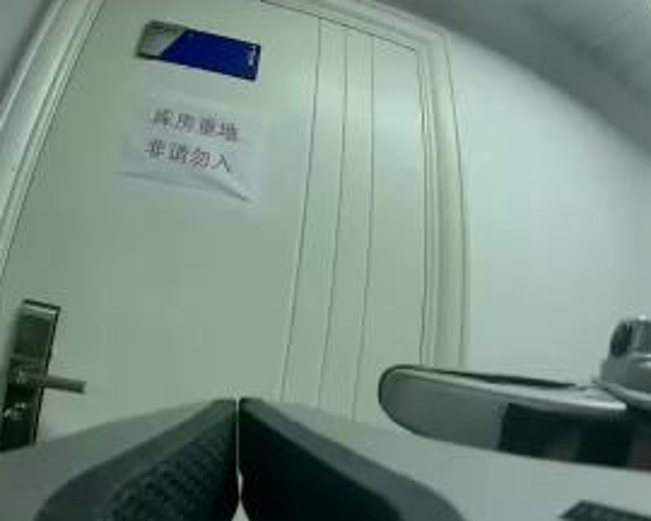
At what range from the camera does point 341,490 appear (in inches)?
2.90

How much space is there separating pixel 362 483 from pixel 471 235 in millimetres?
919

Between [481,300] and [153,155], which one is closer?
[153,155]

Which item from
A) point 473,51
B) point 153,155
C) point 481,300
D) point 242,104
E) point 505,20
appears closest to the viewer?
point 153,155

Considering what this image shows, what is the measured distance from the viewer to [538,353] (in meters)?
0.95

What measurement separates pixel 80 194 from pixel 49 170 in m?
0.09

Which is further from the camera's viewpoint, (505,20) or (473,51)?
(505,20)

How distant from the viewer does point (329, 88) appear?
84.8cm

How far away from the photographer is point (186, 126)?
0.69 m

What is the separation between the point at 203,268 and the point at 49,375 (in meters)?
0.34

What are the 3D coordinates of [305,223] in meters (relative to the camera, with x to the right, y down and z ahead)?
(-0.041, -0.077, 0.758)

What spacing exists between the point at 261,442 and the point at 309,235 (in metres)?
0.67

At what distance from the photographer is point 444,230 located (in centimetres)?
89.2

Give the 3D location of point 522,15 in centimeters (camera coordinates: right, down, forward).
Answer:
(89.3, -99.6, 134.1)

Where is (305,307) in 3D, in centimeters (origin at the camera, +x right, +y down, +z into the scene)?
(-3.9, 9.4, 72.7)

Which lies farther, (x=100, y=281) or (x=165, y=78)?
(x=165, y=78)

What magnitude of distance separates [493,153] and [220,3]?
2.789 ft

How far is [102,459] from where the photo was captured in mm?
63

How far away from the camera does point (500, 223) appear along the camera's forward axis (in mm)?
967

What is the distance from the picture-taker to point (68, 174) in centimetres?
57.2

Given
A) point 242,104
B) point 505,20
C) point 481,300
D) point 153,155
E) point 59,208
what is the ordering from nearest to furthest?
1. point 59,208
2. point 153,155
3. point 242,104
4. point 481,300
5. point 505,20

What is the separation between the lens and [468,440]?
152 mm

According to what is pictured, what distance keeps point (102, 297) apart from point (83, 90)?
45.3cm
